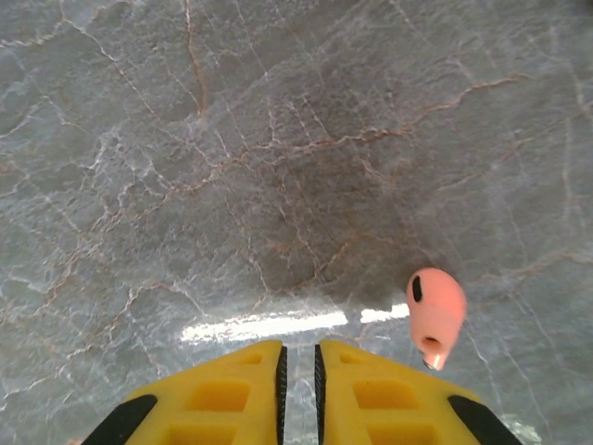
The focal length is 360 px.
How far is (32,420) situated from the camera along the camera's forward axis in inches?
5.33

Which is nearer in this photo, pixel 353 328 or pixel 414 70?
pixel 414 70

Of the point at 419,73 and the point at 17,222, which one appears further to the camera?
the point at 17,222

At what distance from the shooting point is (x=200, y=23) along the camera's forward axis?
92 mm

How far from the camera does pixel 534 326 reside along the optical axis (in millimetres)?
105

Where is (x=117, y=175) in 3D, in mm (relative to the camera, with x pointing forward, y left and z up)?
(106, 54, 13)

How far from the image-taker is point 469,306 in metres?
0.11

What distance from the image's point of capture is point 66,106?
10.2 centimetres

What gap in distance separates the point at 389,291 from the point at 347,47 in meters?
0.07

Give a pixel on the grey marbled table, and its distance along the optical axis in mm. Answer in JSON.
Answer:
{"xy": [184, 139], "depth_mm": 101}

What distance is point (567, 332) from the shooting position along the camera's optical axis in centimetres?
10.5

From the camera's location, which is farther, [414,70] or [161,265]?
[161,265]

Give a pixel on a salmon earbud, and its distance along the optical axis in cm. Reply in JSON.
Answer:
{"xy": [435, 313], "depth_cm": 9.2}

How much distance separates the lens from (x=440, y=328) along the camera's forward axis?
0.09 metres

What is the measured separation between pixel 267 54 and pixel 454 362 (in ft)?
0.34

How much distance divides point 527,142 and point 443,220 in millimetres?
29

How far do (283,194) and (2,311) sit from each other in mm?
107

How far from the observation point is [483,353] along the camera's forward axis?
0.359ft

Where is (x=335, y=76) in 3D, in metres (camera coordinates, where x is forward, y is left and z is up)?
(0.092, -0.009, 0.037)
